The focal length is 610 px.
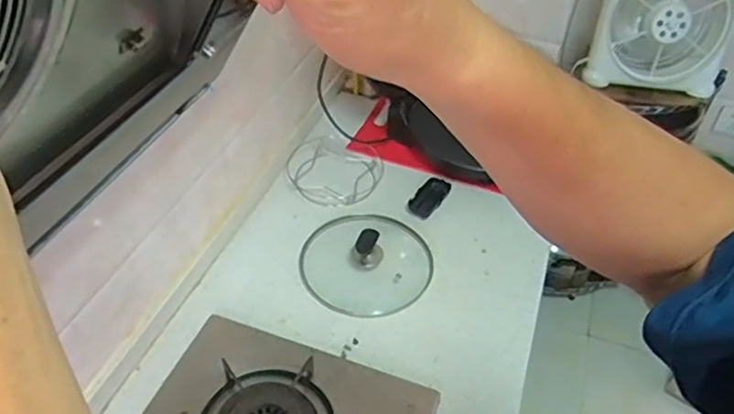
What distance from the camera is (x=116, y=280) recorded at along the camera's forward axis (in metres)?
0.871

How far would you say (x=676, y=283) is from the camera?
36.5 cm

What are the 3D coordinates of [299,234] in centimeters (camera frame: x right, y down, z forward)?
(-12.7, 5.1, 115.0)

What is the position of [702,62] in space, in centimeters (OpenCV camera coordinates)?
(73.0, -31.4, 132.5)

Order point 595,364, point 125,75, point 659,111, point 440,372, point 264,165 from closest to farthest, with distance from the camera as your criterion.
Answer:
point 125,75 < point 440,372 < point 264,165 < point 659,111 < point 595,364

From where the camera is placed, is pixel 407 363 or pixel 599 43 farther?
pixel 599 43

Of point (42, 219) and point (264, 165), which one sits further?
point (264, 165)

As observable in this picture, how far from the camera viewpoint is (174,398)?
0.882 metres

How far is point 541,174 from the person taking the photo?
307 mm

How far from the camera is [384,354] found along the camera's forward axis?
0.970 meters

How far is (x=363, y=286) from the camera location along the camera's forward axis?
1068 mm

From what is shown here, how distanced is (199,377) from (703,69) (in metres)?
1.206

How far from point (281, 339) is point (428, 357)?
0.781 feet

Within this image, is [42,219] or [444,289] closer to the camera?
[42,219]

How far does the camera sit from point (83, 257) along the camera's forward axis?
31.94 inches

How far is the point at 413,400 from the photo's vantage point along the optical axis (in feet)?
3.002

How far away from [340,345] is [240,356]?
157 millimetres

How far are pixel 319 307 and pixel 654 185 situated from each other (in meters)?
0.774

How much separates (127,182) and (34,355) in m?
0.653

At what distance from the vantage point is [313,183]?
4.077ft

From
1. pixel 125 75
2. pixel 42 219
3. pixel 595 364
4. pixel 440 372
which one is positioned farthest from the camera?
pixel 595 364

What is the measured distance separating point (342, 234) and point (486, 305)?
0.976ft

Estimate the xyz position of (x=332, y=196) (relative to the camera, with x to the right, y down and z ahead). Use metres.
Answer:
(-0.069, -0.021, 1.233)
